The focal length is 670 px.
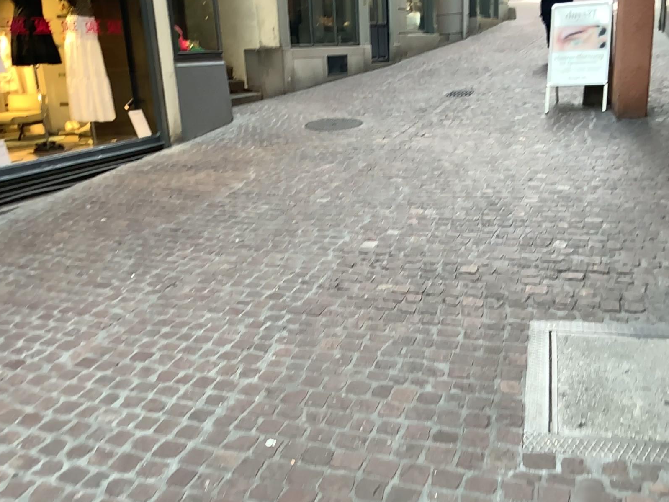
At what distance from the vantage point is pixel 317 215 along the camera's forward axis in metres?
4.92

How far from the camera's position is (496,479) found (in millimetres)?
2085

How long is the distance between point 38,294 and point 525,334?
9.03ft

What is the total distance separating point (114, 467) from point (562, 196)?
3569 millimetres

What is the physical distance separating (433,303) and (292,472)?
54.9 inches

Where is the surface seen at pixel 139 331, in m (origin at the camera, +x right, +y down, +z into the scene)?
(-0.98, 0.40, 3.35)

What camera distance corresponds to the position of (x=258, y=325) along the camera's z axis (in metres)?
3.30

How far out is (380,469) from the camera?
2175 millimetres

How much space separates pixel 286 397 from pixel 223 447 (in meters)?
0.36

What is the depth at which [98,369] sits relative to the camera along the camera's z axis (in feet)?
9.88

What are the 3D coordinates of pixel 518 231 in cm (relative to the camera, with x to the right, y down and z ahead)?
(116, -12, 417)

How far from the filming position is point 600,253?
3.73 metres

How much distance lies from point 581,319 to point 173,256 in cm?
258

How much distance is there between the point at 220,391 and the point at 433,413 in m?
0.88

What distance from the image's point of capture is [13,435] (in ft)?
8.41

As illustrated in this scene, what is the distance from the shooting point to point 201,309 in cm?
354

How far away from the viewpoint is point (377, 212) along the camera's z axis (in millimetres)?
4840

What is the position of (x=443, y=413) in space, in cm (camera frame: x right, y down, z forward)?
(40, 60, 245)
